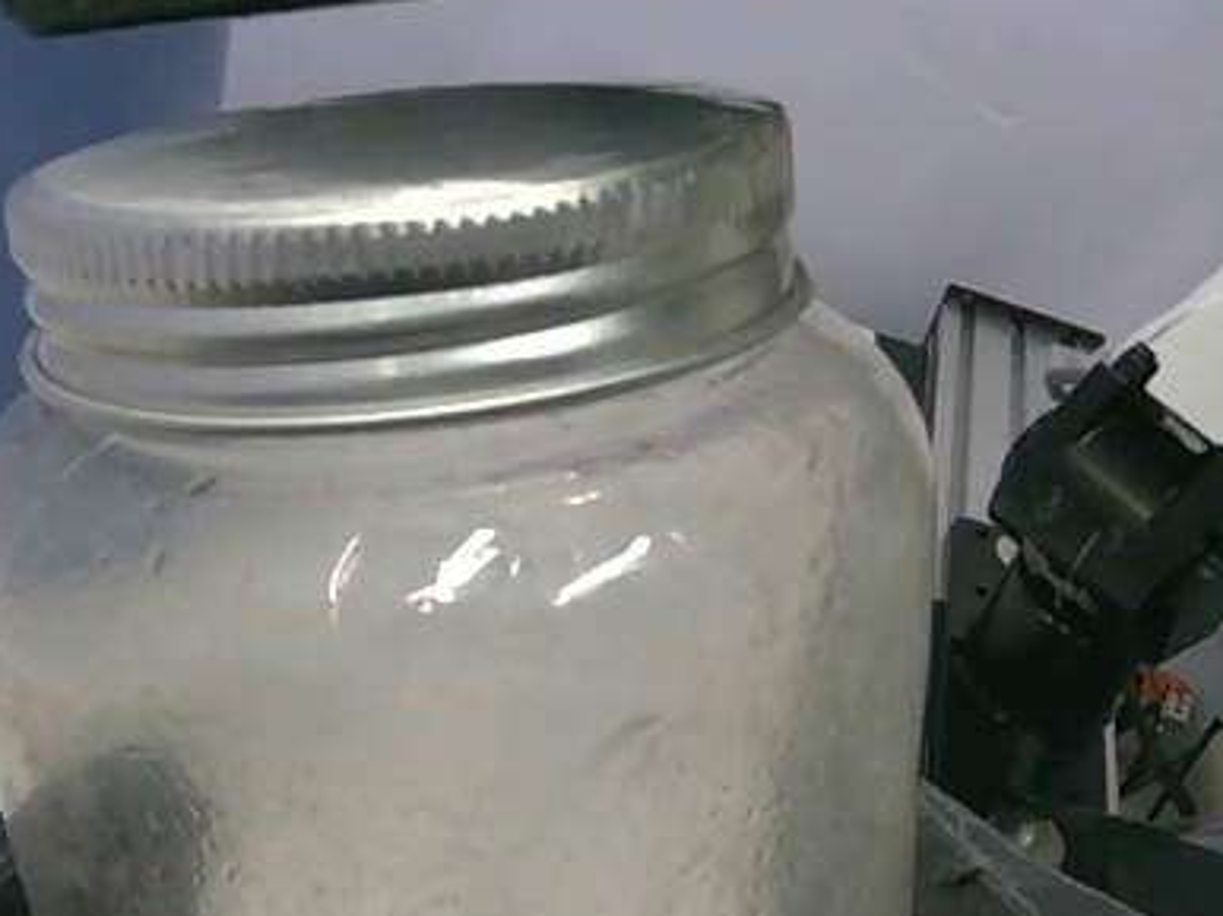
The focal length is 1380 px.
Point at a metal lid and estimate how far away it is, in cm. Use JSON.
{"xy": [397, 258], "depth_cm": 6.9}
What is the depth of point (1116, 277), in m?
0.753
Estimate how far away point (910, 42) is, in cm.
69.3
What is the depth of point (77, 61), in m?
0.370
